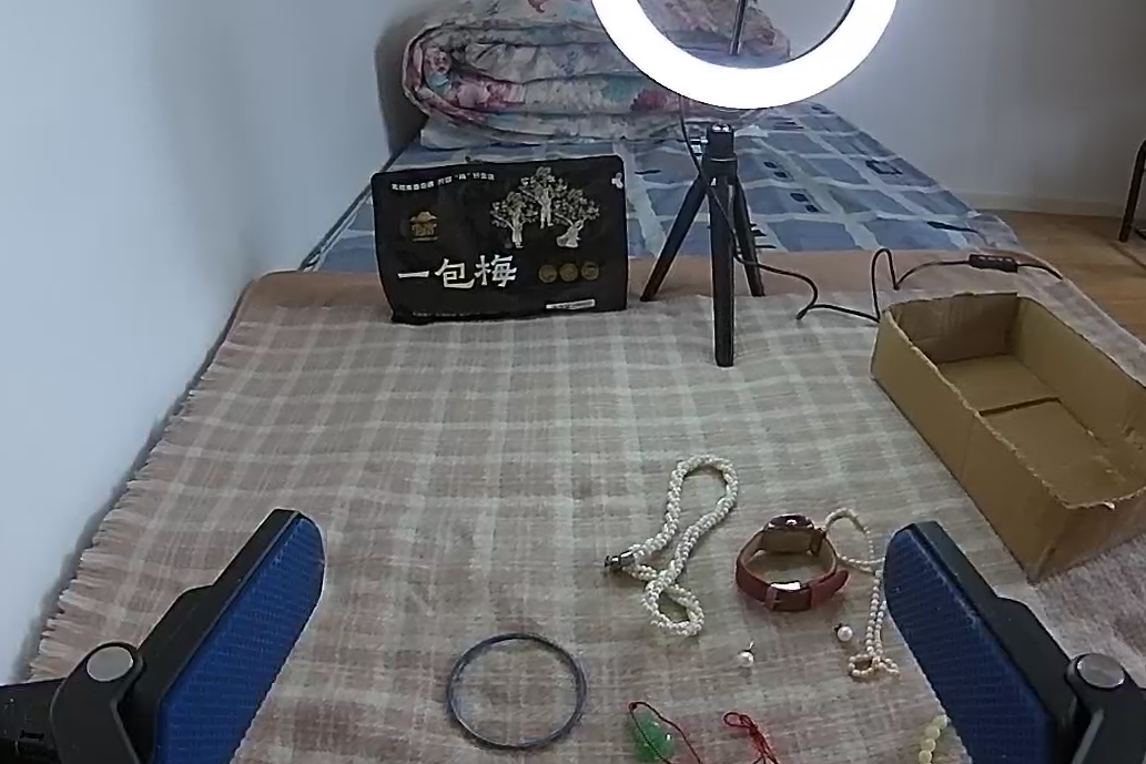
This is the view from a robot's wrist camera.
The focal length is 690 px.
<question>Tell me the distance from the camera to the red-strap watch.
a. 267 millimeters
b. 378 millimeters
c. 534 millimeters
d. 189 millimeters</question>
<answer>b</answer>
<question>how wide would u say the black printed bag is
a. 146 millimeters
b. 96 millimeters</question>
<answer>a</answer>
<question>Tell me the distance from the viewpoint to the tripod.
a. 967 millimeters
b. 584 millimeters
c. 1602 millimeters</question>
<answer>b</answer>
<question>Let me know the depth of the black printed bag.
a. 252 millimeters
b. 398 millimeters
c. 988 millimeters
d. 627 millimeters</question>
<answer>d</answer>
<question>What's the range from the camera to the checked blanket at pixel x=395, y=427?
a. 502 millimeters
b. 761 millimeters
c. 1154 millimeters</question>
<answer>a</answer>
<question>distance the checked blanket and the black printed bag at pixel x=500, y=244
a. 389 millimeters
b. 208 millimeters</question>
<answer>b</answer>
